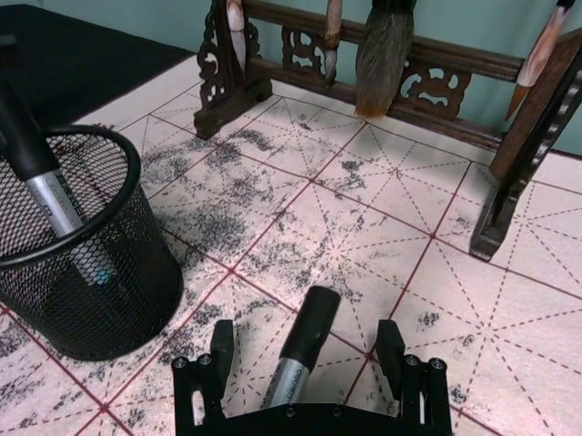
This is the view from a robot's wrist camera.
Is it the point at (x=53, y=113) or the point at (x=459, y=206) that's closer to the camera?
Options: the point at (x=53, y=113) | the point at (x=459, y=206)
the point at (x=459, y=206)
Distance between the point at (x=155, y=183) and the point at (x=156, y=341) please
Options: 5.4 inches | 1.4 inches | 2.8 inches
5.4 inches
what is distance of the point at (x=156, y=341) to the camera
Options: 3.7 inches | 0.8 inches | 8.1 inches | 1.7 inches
8.1 inches
